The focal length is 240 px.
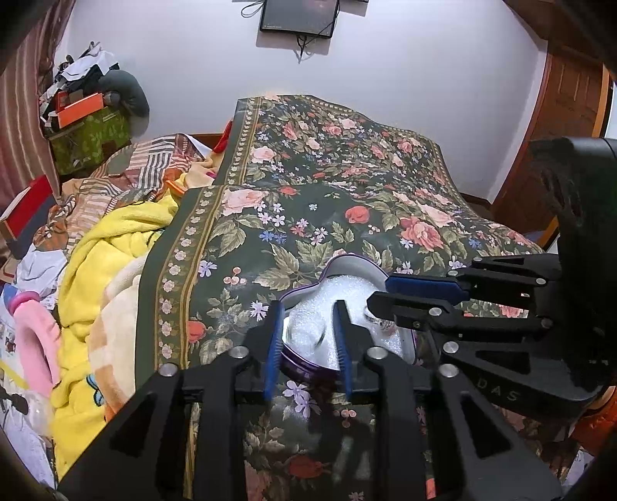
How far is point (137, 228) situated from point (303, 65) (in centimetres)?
131.7

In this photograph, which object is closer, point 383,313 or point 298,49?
point 383,313

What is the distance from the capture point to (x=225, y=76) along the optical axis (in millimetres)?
1043

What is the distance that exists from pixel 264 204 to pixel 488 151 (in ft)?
7.289

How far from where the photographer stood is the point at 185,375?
0.062 metres

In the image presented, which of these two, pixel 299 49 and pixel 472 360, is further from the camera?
pixel 299 49

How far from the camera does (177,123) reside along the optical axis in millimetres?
1189

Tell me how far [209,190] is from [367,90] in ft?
4.531

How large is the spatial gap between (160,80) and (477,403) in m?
1.688

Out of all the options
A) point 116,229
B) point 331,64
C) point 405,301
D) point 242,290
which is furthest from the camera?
point 331,64

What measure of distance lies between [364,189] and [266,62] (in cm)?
124.4

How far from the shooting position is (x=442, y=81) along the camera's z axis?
1127 mm

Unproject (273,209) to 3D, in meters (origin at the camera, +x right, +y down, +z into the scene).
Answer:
(-0.039, -0.042, 0.251)

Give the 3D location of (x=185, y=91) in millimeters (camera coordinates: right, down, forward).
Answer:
(-747, -947, 1051)

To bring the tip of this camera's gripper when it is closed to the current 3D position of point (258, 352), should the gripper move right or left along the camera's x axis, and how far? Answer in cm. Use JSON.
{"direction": "left", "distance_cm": 1.8}

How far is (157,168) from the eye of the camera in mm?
647

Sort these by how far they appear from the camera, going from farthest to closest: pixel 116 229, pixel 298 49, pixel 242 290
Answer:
pixel 298 49, pixel 116 229, pixel 242 290

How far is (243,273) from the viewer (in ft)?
0.620

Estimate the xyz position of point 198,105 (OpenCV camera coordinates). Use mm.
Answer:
(-682, -875, 1138)

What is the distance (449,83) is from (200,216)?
1799 millimetres

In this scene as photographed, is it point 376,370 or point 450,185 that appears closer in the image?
point 376,370

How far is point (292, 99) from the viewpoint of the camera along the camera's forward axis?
614mm

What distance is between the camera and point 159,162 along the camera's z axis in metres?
0.699

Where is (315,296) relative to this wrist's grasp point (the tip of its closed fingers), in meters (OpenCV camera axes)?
(0.004, -0.001, 0.038)

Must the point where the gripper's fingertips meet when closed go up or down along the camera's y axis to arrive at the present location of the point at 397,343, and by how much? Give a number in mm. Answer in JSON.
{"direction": "down", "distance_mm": 30}

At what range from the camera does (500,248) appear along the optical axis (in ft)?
0.879

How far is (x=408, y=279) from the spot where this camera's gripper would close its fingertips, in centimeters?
6.9
